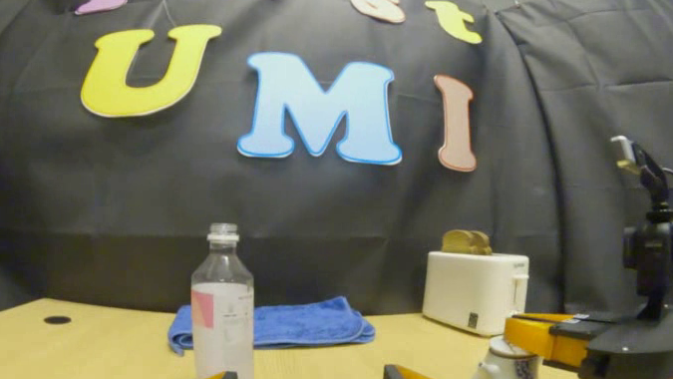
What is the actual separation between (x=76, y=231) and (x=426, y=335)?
2.541 feet

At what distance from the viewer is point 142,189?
57.5cm

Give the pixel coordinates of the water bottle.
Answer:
(222, 310)

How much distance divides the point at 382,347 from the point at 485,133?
768 millimetres

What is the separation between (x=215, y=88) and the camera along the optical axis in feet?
2.16

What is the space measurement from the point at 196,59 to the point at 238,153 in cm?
30.6

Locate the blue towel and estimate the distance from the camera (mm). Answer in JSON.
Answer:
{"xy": [282, 322], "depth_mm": 519}

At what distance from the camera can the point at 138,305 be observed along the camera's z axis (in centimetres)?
54.6

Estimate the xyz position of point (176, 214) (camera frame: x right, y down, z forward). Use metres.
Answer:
(-0.323, 0.050, 0.587)

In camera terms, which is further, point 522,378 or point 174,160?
point 174,160

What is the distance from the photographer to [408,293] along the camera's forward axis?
2.358 ft

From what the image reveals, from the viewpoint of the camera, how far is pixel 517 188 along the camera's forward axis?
877mm

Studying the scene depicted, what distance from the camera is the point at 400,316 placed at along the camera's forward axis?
68.1 cm

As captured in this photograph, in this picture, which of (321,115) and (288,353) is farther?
(321,115)

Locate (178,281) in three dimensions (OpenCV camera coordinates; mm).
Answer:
(-327, 210, 575)

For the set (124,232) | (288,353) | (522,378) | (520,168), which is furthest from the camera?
(520,168)

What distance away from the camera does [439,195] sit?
794mm

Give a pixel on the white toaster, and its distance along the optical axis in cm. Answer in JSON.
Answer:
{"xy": [475, 292], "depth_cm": 53.1}

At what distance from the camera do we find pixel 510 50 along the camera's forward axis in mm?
1045

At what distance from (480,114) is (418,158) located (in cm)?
33.4
